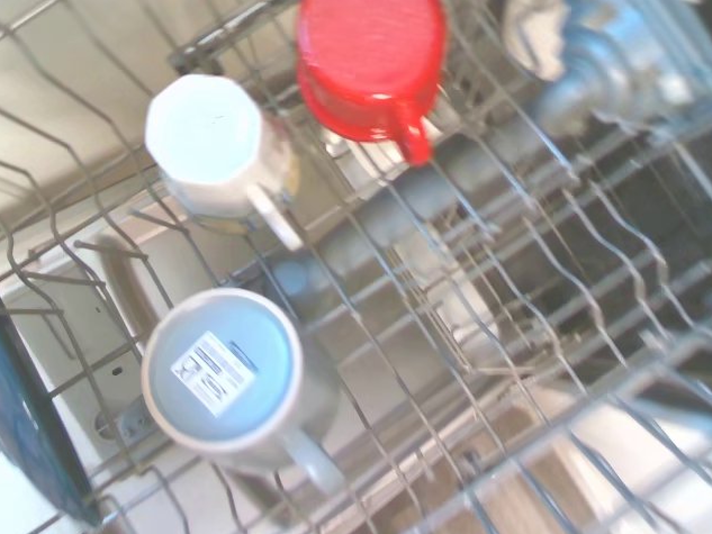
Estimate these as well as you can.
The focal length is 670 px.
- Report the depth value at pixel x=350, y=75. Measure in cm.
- 34.9 cm
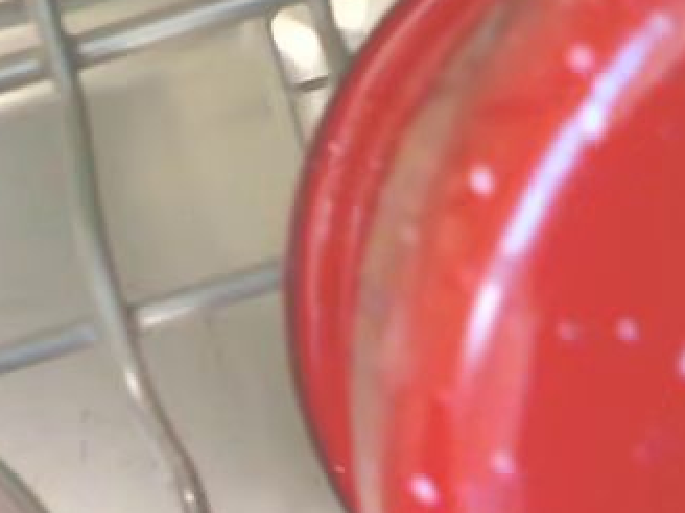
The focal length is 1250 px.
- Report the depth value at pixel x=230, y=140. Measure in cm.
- 48.0 cm
